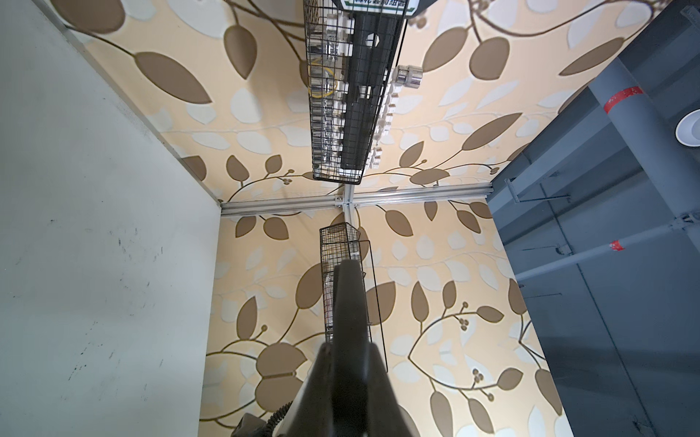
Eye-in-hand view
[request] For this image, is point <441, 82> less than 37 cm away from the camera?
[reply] Nope
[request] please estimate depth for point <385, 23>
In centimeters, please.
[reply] 24.2
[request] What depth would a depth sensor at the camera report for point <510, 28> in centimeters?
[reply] 42.0
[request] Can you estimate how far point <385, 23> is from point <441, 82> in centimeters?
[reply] 31.1
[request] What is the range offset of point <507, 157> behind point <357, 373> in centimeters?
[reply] 70.6
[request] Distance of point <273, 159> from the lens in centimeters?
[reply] 64.8
